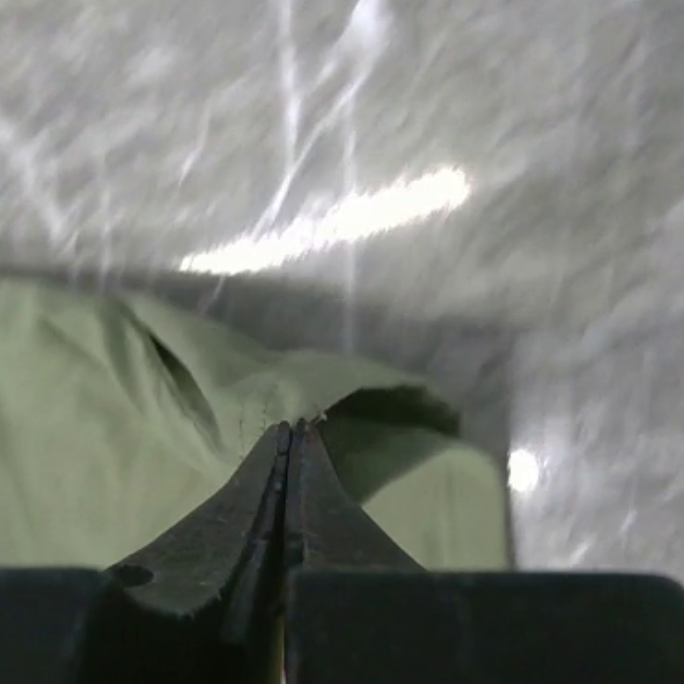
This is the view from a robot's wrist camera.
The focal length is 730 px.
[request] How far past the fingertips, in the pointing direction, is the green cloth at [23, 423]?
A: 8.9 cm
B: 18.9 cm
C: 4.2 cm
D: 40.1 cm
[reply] A
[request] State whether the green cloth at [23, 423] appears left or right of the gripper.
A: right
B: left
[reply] B
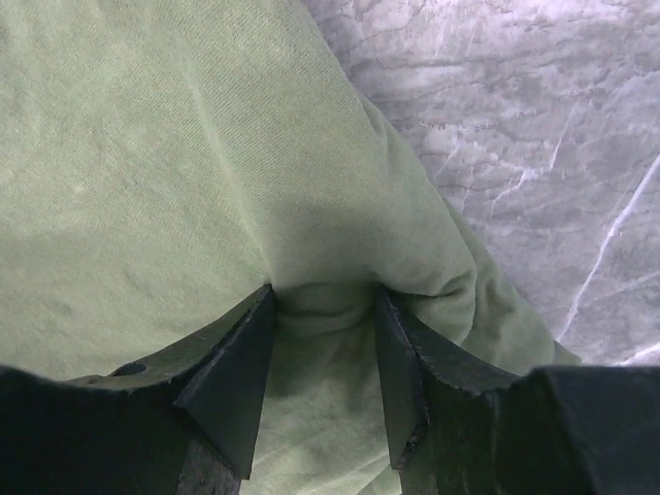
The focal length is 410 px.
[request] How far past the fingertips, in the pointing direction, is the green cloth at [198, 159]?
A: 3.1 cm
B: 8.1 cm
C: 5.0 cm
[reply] A
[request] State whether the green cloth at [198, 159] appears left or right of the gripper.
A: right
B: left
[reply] B
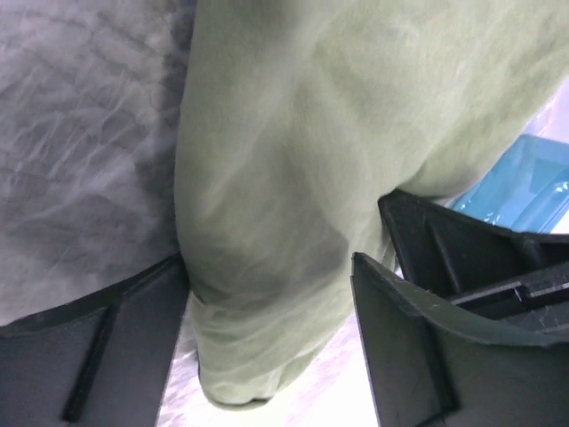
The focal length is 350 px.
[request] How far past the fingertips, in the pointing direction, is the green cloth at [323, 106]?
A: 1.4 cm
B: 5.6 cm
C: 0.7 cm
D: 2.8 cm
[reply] D
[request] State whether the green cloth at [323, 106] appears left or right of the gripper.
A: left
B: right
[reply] B
